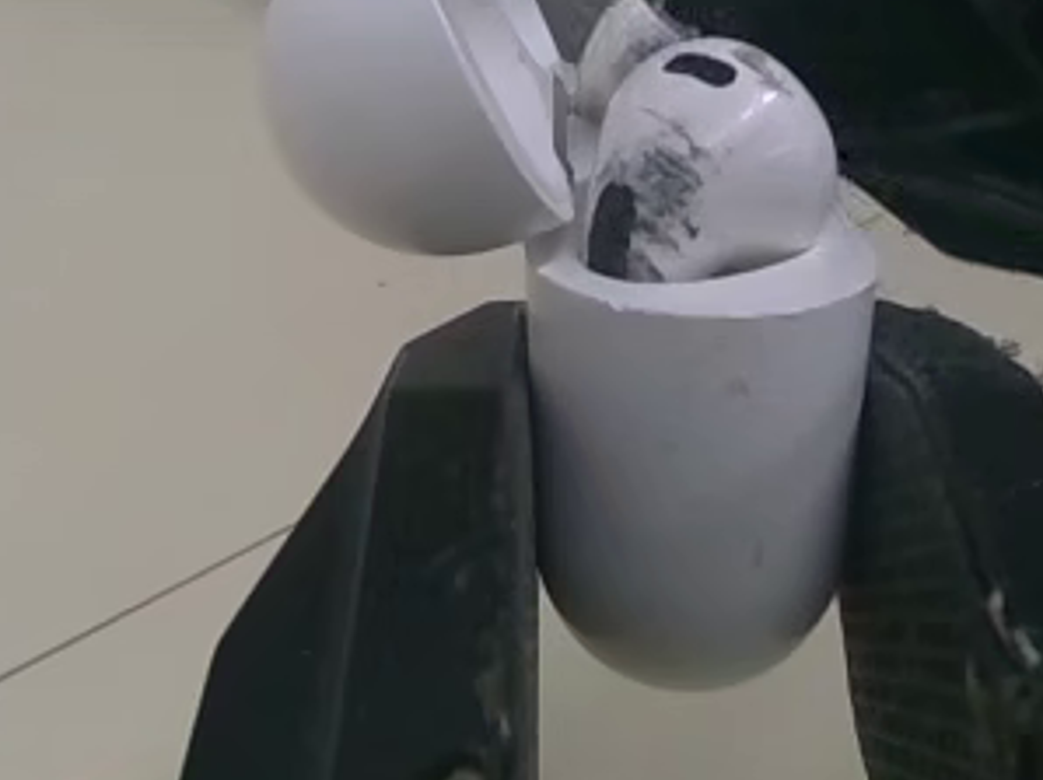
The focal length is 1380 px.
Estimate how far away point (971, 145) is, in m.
0.085
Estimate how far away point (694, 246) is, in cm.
7.4
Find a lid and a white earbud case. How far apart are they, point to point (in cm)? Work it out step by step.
Lid: pixel (400, 75), depth ≈ 7.3 cm
White earbud case: pixel (698, 445), depth ≈ 7.4 cm
Gap in the image plane ≈ 2.5 cm
Depth gap = 7.4 - 7.3 = 0.1 cm
Straight-line distance = √(gap in the image plane² + depth gap²) = √(2.5² + 0.1²) = 2.5 cm
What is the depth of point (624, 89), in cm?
7.7
